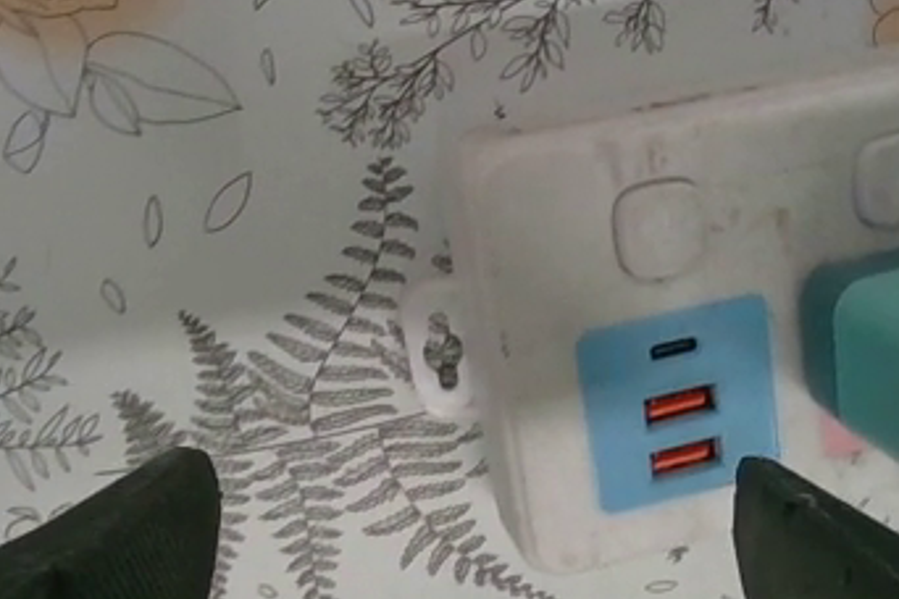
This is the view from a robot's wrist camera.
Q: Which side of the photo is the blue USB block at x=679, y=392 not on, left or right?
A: left
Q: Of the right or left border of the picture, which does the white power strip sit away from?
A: left
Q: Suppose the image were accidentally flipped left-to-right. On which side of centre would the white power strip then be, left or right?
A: left
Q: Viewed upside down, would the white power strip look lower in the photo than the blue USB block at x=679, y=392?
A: yes
